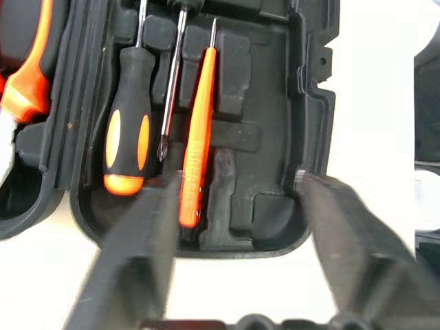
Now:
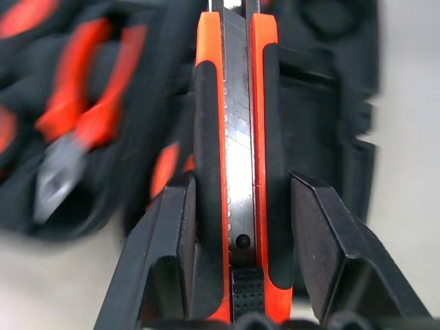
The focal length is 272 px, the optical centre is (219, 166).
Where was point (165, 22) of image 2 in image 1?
out of view
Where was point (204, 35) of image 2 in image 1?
out of view
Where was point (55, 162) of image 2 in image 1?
out of view
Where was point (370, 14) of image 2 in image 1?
out of view
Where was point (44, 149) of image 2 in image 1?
out of view
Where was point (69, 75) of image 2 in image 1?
out of view
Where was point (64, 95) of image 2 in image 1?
out of view
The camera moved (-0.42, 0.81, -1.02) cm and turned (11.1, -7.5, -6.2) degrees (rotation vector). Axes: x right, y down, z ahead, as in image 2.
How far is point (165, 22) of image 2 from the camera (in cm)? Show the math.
Match in image 1: out of view, so can't triangulate
Estimated depth ≈ 17.5 cm
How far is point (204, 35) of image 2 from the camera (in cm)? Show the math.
Match in image 1: out of view, so can't triangulate
Estimated depth ≈ 10.3 cm
